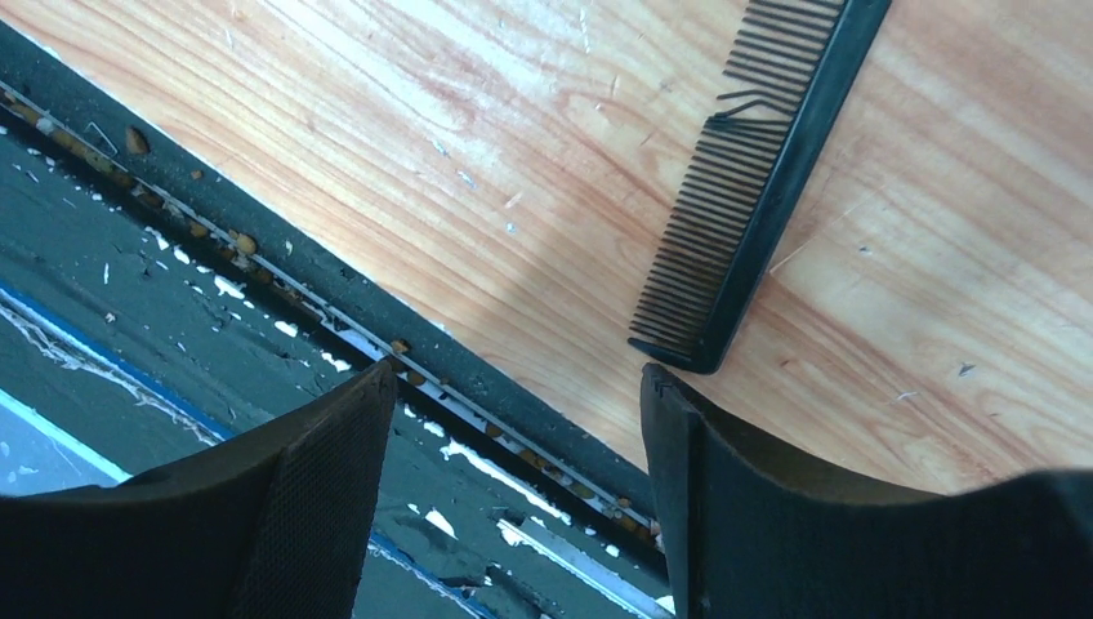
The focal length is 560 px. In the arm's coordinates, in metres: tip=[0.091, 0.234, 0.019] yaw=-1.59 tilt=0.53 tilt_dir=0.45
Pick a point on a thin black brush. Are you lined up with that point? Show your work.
Thin black brush: at (802, 44)
Where the gripper would land: (531, 358)
Error right in the image ≈ 0.058 m
Error up in the image ≈ 0.081 m
Image right, in the arm's axes = (cos(yaw), sin(yaw)) = (cos(-1.59), sin(-1.59)) = (-0.019, -1.000)
Image up, in the arm's axes = (-sin(yaw), cos(yaw)) = (1.000, -0.019)
Move = error right * image right + error up * image up = 0.058 * (-0.019, -1.000) + 0.081 * (1.000, -0.019) = (0.080, -0.060) m
Goal = tip + move = (0.091, 0.234) + (0.080, -0.060) = (0.171, 0.174) m
Distance to move = sqrt(0.080^2 + (-0.060)^2) = 0.100 m
Lined up (within 0.02 m)? 0.100 >= 0.02, so no
